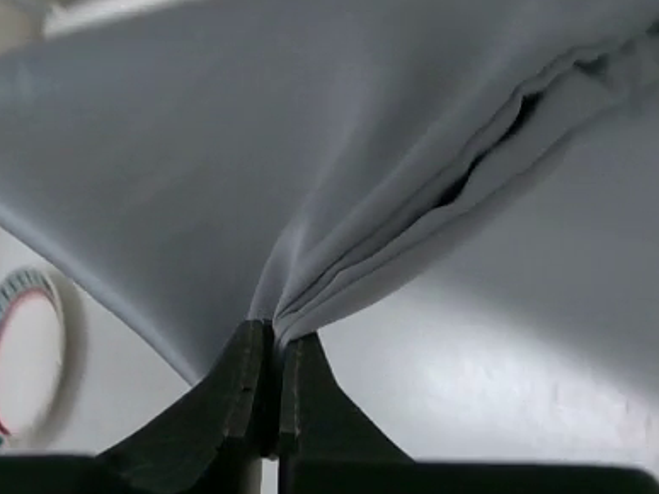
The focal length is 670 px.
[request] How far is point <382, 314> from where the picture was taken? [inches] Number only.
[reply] 16.3
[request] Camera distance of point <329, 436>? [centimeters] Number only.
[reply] 8.4
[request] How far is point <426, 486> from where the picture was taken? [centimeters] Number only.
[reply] 3.2
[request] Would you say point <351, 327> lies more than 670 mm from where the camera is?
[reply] no
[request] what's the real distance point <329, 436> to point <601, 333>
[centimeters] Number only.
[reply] 28.2
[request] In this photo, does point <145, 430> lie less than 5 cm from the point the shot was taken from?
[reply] no
